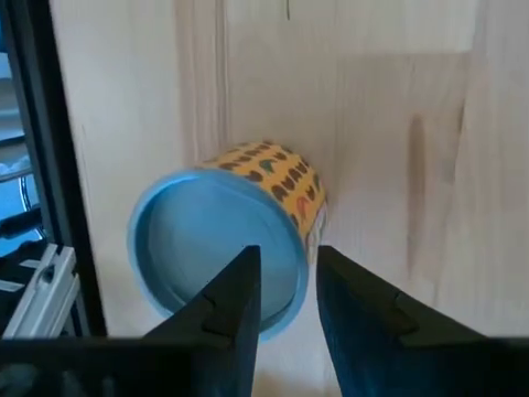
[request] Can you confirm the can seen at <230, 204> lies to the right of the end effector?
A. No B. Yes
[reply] A
